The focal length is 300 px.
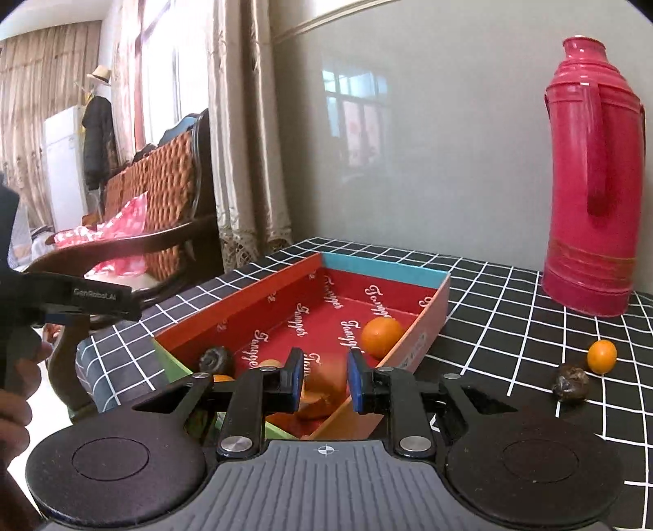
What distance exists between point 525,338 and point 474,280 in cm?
15.6

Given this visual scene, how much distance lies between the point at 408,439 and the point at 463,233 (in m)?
0.518

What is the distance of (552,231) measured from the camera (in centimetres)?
33.0

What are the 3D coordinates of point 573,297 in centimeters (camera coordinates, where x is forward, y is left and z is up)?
(29.4, -31.7, -1.9)

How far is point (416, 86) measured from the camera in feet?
1.522

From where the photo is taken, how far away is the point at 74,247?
0.499m

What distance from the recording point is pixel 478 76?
382mm

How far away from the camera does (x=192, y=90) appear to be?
3.530ft

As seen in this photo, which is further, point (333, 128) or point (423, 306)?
point (333, 128)

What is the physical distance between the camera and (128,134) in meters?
1.468

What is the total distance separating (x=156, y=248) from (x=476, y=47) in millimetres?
805

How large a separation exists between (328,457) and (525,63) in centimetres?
57.5

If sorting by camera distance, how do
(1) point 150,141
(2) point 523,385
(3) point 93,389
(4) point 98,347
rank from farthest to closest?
(1) point 150,141 → (4) point 98,347 → (3) point 93,389 → (2) point 523,385

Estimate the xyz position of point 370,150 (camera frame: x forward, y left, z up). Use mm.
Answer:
(575, -91, 268)

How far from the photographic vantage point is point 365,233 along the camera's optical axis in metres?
0.649

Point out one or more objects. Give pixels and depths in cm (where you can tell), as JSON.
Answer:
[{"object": "dark brown fruit", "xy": [215, 360], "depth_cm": 24.3}, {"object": "red box", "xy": [245, 300], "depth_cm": 29.8}, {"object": "dark wrinkled fruit", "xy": [570, 385], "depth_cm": 17.1}, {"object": "round orange", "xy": [382, 337], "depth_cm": 25.4}, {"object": "small orange fruit", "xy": [601, 356]}, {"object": "red thermos", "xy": [594, 184]}]

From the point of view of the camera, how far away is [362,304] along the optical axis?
0.370 m

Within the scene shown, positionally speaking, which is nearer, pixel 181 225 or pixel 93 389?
pixel 93 389
